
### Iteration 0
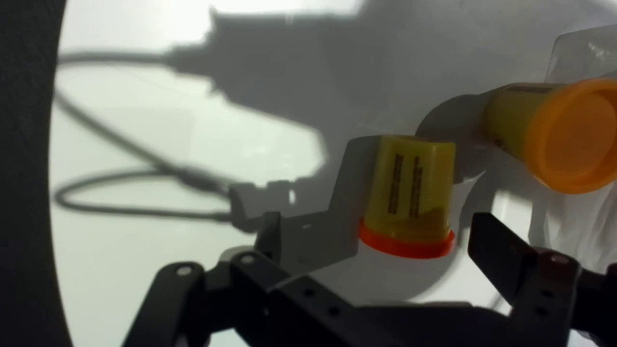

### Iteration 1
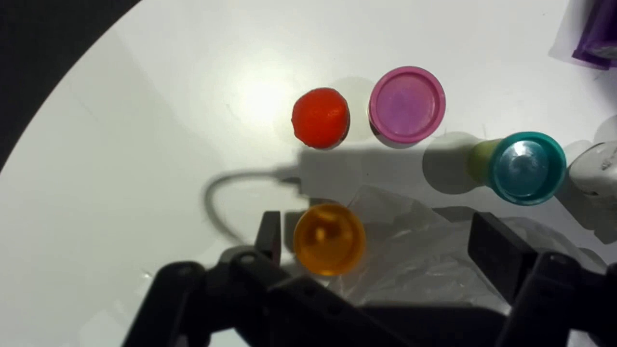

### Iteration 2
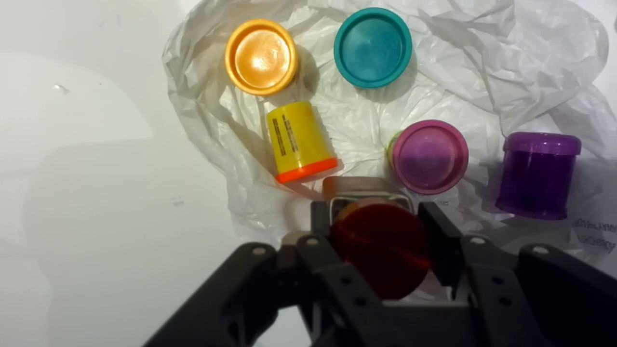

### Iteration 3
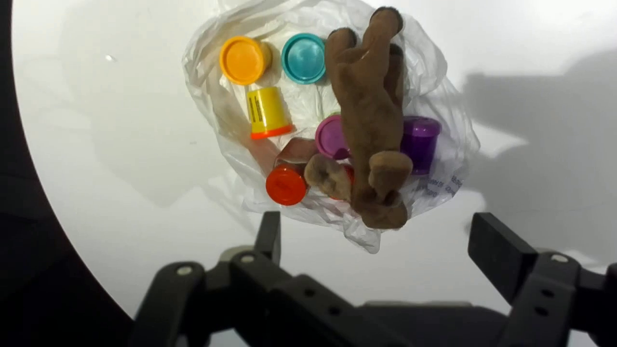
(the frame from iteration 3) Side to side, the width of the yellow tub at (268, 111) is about 4 centimetres.
